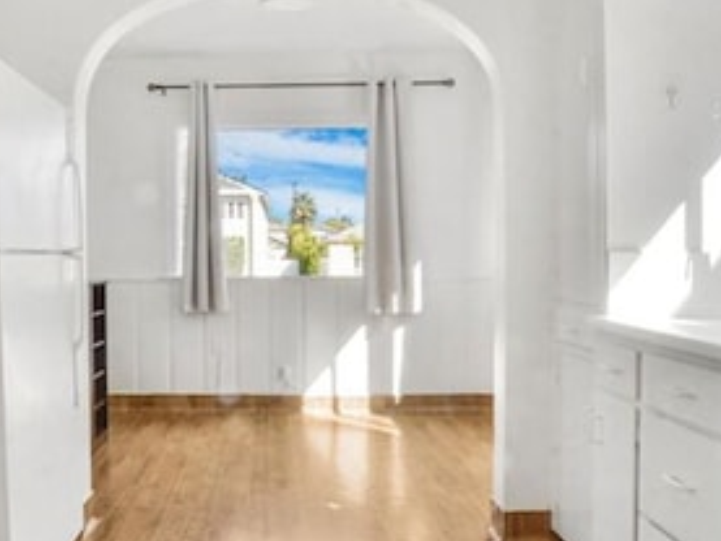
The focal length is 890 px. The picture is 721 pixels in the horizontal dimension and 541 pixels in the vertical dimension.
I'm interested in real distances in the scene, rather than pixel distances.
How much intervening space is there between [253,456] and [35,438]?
2.29 metres

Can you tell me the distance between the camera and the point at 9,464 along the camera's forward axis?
2379 mm

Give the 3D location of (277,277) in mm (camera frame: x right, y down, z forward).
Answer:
(-614, 53, 6406)

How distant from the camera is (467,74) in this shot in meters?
6.49

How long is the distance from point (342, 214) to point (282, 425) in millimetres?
1666

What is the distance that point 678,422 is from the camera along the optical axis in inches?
89.3

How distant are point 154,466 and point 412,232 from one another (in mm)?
2616

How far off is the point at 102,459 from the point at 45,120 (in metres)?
2.48

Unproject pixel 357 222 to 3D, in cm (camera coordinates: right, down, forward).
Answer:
(-4, -34, 658)

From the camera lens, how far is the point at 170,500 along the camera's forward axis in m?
3.88

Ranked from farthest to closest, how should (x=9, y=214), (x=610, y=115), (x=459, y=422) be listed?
(x=459, y=422)
(x=610, y=115)
(x=9, y=214)

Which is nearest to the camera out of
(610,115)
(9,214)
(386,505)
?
(9,214)

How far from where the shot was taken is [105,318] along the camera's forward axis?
5849mm

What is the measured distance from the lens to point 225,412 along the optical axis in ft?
20.4

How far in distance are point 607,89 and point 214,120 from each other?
3.77 metres

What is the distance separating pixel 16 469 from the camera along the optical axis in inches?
96.0

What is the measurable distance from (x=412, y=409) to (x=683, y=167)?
3665mm

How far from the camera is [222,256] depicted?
6.21m

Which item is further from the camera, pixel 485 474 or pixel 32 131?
pixel 485 474

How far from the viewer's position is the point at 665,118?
3058 mm

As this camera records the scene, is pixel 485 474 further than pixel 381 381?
No

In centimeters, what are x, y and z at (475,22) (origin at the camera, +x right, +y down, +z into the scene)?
(42, -94, 351)

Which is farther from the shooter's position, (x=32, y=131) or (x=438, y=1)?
(x=438, y=1)
